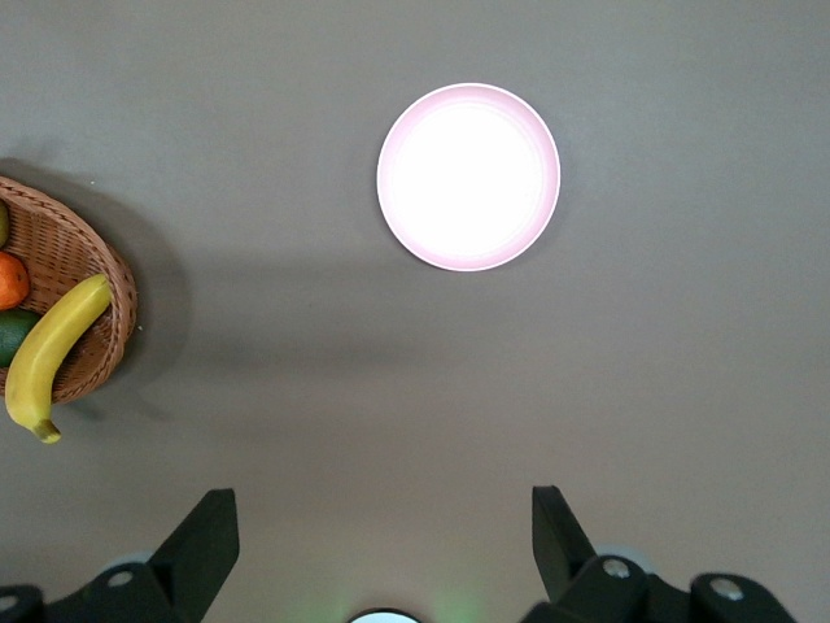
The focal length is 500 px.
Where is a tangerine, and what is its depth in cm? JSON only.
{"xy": [13, 271], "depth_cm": 56.3}
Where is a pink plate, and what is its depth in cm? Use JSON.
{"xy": [468, 165], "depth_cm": 54.8}
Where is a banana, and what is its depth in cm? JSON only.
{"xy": [44, 349], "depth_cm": 55.2}
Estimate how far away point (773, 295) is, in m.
0.571
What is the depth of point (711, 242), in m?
0.562
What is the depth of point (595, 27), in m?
0.521
